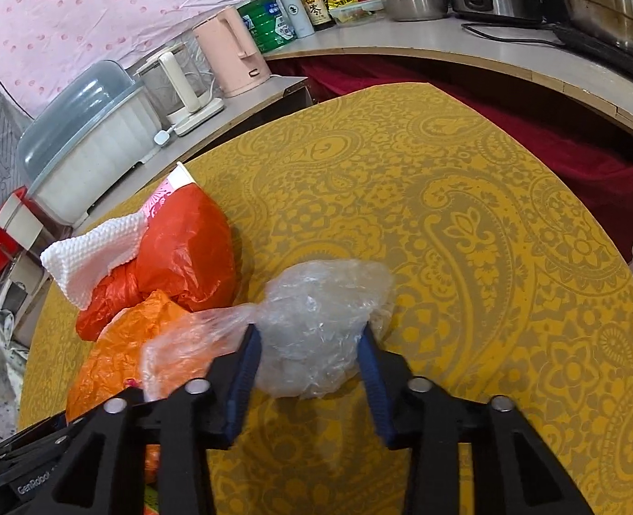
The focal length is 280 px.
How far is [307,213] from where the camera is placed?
215 millimetres

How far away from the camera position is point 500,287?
13.2cm

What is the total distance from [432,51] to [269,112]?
0.377 metres

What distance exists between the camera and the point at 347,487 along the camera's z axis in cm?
9.7

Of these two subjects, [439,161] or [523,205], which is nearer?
[523,205]

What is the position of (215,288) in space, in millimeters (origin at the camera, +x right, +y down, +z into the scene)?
(-57, 17, 153)

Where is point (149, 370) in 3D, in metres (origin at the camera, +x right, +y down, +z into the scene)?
(-0.090, 0.061, 0.126)

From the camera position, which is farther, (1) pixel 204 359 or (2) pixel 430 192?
(2) pixel 430 192

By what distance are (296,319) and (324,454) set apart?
0.069 metres

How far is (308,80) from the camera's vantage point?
55.5 centimetres

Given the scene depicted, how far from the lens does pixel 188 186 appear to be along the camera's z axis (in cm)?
17.9

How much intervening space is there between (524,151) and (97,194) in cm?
80.4

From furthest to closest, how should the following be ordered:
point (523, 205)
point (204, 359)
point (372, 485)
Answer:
point (523, 205), point (204, 359), point (372, 485)

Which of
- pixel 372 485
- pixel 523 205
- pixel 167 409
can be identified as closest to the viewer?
pixel 167 409

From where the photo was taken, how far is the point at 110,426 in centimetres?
5.1

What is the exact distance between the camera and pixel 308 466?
4.24 inches

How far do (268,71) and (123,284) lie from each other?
2.366 ft

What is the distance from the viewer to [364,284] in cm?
12.0

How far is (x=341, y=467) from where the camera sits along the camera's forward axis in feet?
0.342

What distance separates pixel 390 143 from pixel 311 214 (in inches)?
4.11

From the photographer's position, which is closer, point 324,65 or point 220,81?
point 324,65

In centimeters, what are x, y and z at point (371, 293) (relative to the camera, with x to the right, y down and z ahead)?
(2.3, 1.5, 11.7)

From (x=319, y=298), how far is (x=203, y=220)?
93 millimetres
